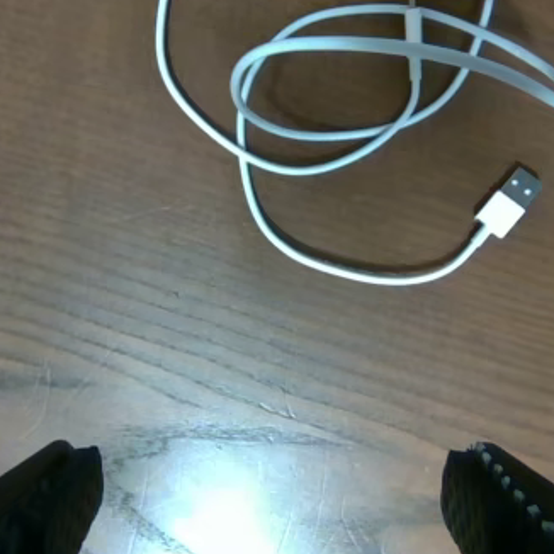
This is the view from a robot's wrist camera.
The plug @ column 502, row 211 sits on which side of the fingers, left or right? Right.
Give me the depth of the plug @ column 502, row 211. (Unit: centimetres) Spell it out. Twenty-one centimetres.
